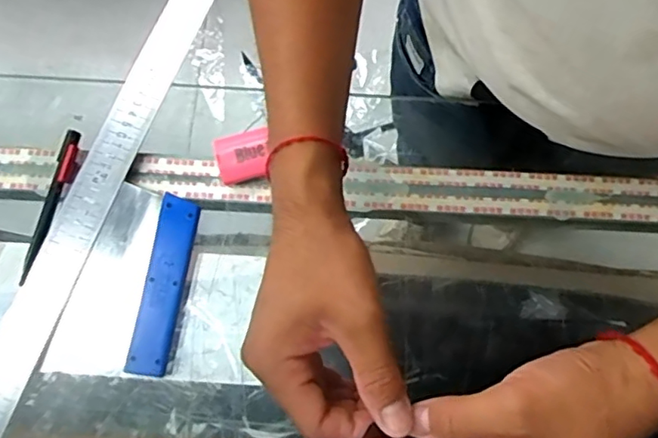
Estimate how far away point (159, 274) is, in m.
0.443
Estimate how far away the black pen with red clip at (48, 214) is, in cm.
46.0
